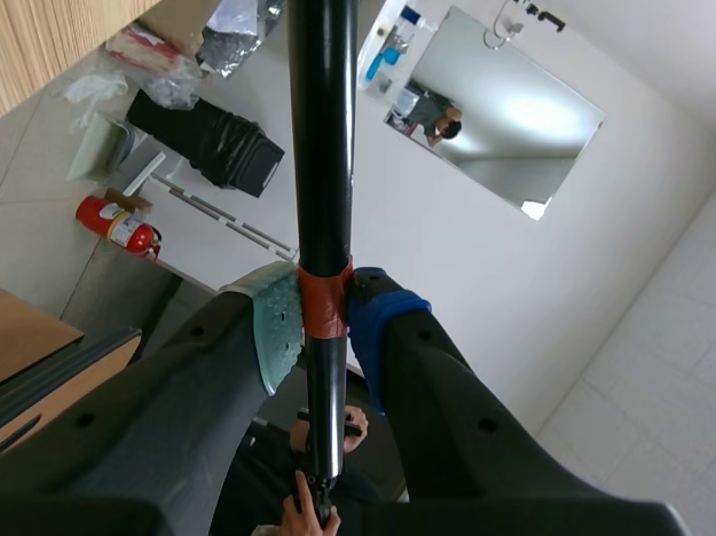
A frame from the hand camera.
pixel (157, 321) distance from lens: 401 centimeters.
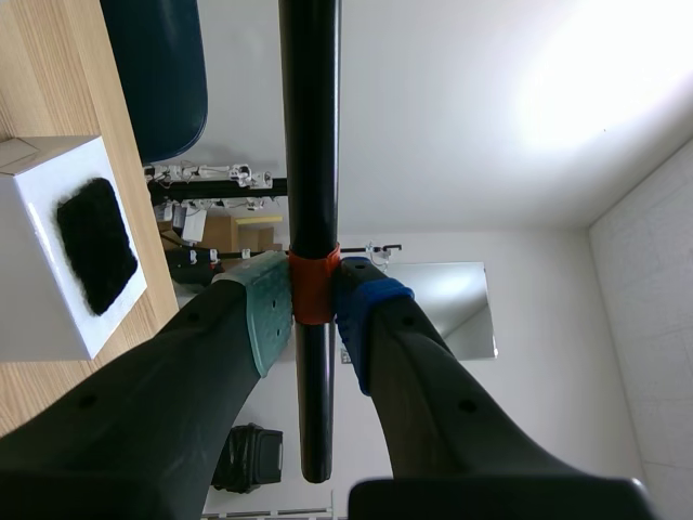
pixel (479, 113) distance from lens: 170 centimeters.
